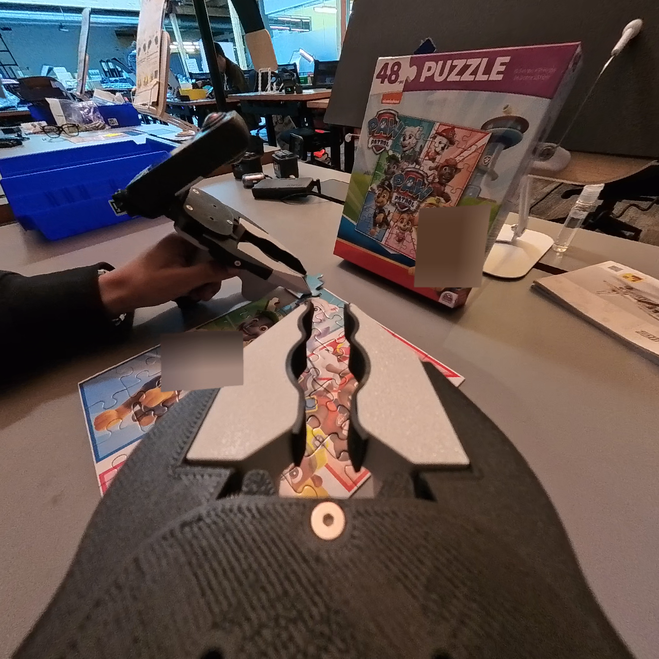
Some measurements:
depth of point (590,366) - 10in
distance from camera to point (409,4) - 13in
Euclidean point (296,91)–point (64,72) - 177in
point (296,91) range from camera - 86in
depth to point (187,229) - 10in
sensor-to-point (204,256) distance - 11in
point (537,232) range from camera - 17in
